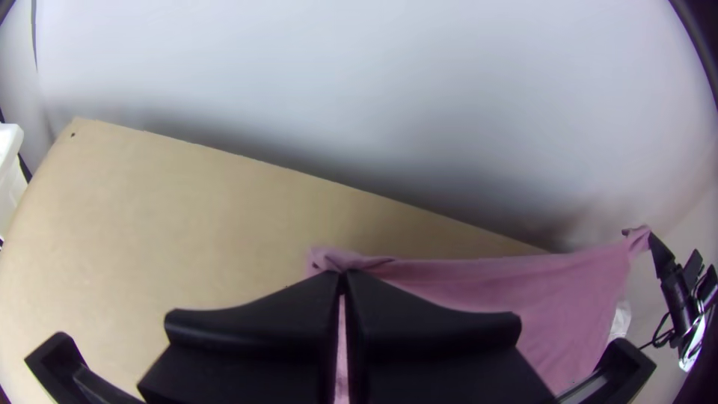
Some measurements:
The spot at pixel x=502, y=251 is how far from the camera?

about 11.6 in

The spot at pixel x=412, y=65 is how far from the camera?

about 9.8 in

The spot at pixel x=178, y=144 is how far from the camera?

about 7.9 in

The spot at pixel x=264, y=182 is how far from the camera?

about 8.4 in

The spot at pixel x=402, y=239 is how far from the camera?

about 9.4 in

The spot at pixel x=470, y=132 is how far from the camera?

about 12.2 in

